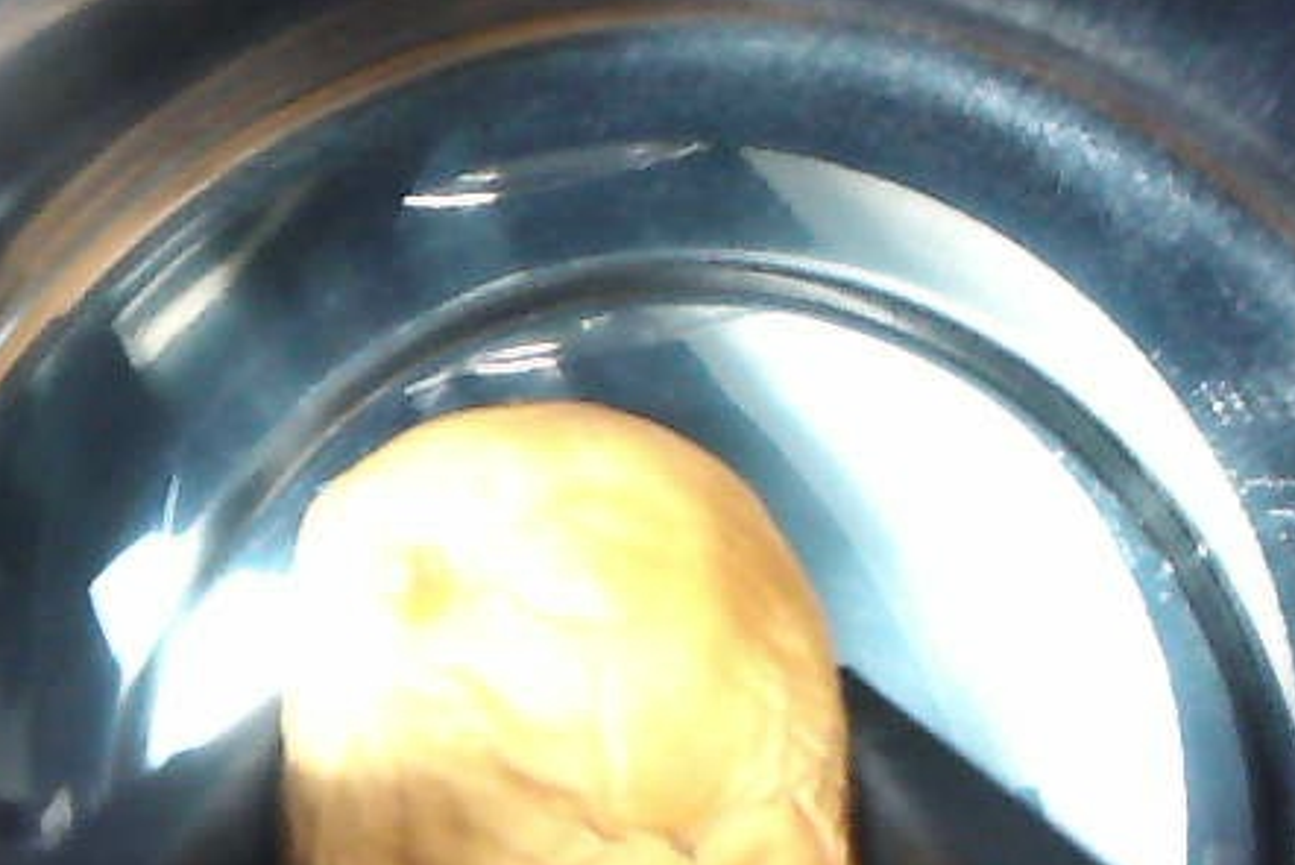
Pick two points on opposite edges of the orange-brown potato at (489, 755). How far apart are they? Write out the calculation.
Real span ≈ 4.4 cm
Edges: (285, 755), (848, 755)
Span in pixels = 848 - 285 = 563 px
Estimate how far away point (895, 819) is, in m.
0.099
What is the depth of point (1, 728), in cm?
14.8
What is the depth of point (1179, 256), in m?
0.137
